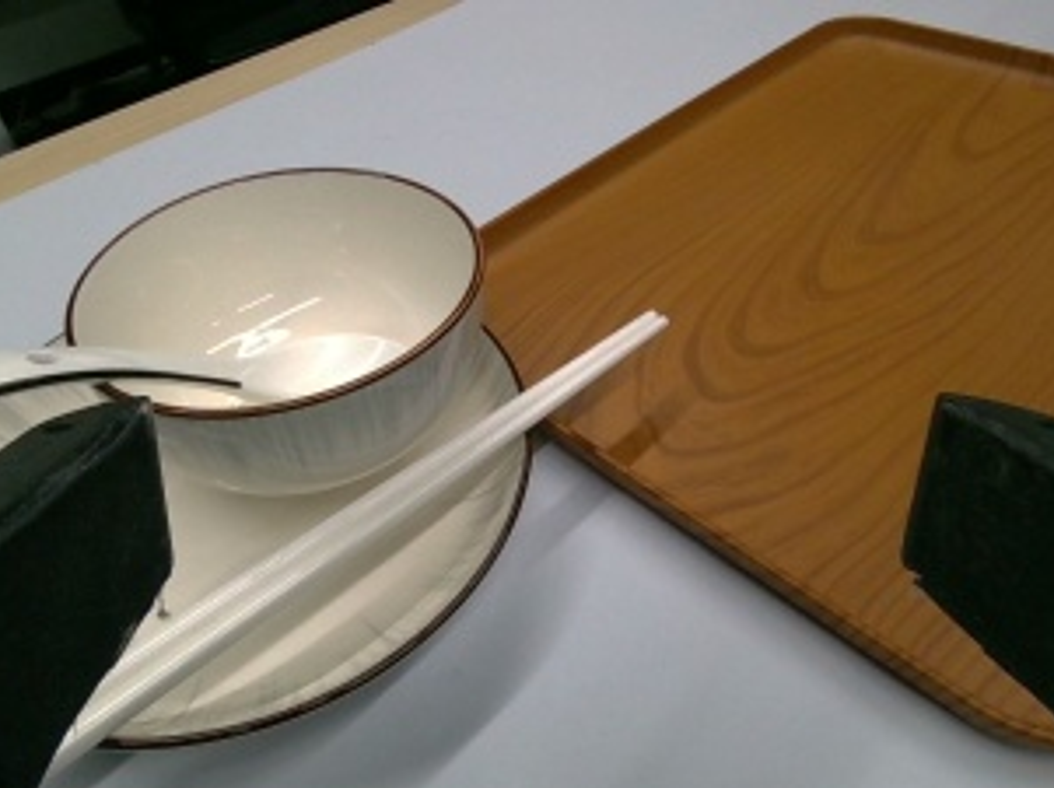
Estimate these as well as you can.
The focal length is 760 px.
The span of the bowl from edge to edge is 0.111 m.
